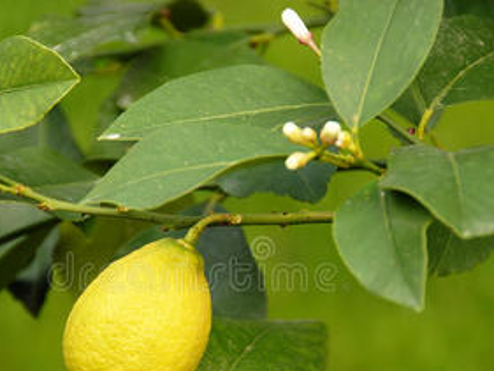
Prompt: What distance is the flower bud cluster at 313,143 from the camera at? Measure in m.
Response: 0.559 meters

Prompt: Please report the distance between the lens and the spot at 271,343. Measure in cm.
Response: 66.8 centimeters

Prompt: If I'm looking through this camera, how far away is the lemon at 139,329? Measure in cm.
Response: 58.9 centimeters

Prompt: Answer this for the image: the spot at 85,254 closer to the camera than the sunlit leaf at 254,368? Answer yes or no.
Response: no

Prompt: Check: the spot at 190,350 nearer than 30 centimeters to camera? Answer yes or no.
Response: no

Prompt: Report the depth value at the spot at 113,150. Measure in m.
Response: 0.760 meters

